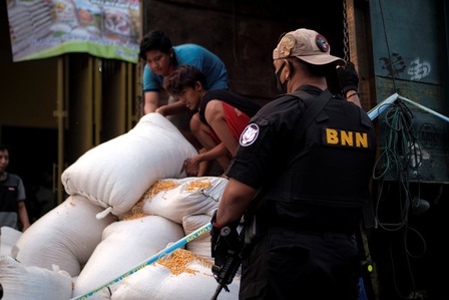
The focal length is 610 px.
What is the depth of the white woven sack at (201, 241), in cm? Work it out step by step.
Edge pixels: (207, 214), (209, 261)
Physical size ≈ 27.3 cm
Apparent size = √((209 - 207)² + (261 - 214)²) = 47 px
Distance = focal length × physical size / apparent size = 610 × 27.3 / 47 = 354.3 cm
